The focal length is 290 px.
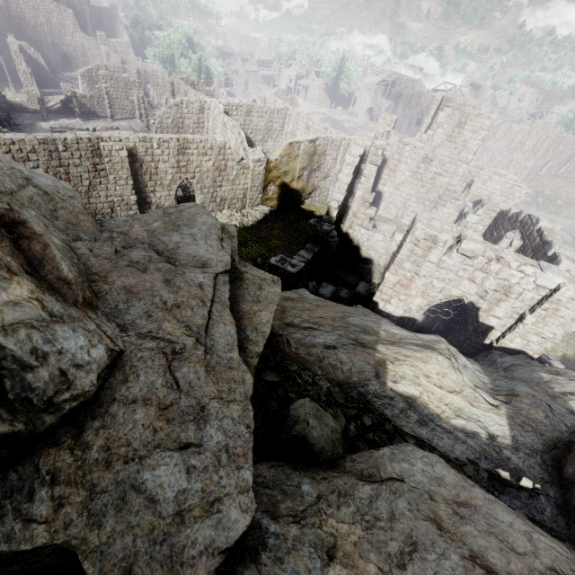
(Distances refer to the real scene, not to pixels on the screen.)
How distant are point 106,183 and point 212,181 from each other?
23.3 ft

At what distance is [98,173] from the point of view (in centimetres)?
1786

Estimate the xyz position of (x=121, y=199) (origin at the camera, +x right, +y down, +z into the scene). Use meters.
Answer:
(-11.06, -5.91, 19.19)

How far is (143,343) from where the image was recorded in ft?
10.1

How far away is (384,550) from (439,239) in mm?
8889

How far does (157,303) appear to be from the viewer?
3.63 metres

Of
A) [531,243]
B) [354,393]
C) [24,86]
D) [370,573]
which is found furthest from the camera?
[24,86]

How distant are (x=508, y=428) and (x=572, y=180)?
63874mm

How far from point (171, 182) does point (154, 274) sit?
63.3 ft

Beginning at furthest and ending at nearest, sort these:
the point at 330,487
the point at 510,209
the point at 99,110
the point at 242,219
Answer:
the point at 99,110 → the point at 242,219 → the point at 510,209 → the point at 330,487

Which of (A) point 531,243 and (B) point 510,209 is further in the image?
(B) point 510,209

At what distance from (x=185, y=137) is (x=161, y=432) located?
69.5 ft

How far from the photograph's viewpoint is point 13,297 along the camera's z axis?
2549 millimetres

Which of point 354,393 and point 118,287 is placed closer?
point 118,287

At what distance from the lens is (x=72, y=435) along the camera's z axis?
91.1 inches

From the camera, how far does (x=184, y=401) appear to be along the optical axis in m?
2.75

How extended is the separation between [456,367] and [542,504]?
7.84 feet

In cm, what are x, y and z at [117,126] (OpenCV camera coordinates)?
(-2147, -2033, 3625)

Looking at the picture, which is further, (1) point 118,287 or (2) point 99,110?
(2) point 99,110

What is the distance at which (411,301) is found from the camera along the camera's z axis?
11.4m

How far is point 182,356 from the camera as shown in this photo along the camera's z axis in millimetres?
3125

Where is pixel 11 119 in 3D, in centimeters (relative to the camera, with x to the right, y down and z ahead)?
(-3156, -1914, 3284)

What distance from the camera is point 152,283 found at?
3854 mm
